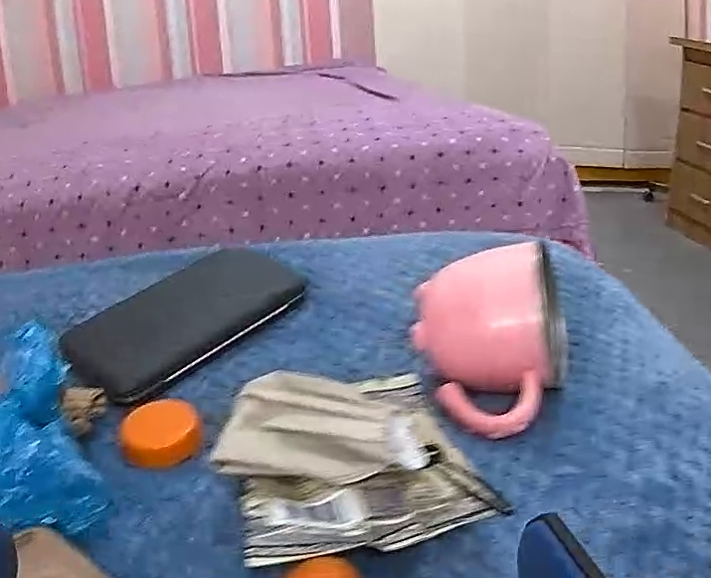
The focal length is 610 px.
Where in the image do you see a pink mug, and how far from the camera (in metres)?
[491,337], 0.294 metres

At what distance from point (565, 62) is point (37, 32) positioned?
2.372m

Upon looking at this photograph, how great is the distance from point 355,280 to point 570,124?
8.047 feet

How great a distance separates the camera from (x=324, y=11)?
2729mm

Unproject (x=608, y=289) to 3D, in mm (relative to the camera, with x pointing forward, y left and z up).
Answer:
(417, -182, 3)

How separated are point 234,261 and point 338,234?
2.036ft

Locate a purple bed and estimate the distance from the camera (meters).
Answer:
(115, 187), 0.931 meters

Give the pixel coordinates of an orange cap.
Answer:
(160, 434)

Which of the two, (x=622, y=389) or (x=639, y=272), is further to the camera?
(x=639, y=272)

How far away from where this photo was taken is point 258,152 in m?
0.995

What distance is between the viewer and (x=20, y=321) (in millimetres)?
372

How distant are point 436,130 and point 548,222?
0.851 ft

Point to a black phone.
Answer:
(185, 321)

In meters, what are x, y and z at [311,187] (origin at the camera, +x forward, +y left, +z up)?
(0.994, 0.069, 0.166)

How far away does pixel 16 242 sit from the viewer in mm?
904

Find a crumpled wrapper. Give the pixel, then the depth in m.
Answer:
(344, 465), 0.231 m

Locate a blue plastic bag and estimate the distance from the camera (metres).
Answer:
(19, 447), 0.200 metres

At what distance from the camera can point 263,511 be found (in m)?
0.221

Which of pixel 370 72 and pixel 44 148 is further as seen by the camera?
pixel 370 72

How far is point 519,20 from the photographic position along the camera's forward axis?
2329 millimetres

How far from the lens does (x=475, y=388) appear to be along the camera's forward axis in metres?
0.314

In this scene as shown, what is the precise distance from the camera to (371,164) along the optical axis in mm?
1003

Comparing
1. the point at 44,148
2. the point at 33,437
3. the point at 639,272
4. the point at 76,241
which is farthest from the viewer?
the point at 639,272
